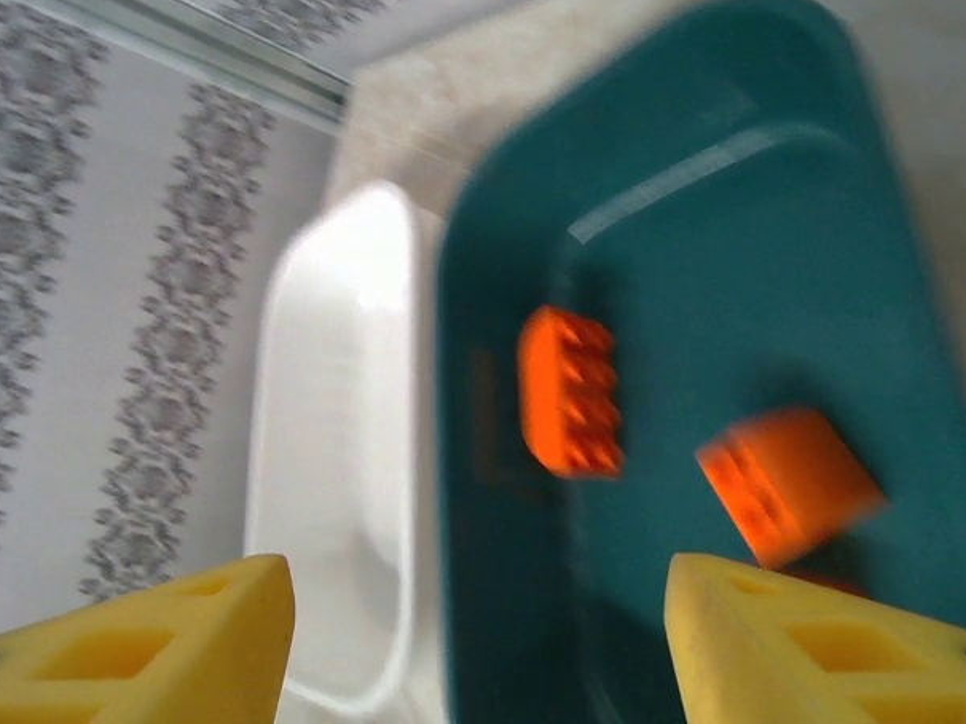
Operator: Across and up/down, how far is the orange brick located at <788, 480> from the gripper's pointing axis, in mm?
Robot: Right: 88 mm / down: 38 mm
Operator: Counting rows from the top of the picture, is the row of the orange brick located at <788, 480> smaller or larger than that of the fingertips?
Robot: Smaller
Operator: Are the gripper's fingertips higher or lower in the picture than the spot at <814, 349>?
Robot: Lower
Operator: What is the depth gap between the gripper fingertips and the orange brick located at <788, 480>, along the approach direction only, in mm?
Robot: About 73 mm
